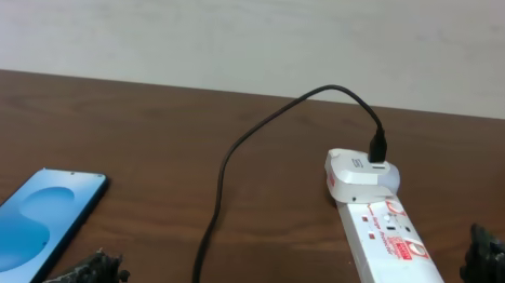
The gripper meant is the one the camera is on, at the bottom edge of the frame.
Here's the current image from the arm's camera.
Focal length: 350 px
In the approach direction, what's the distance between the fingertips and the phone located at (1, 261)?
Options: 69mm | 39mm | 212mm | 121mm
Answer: 121mm
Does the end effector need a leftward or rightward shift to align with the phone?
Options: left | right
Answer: left
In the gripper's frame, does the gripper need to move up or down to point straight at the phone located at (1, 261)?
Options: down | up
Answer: down
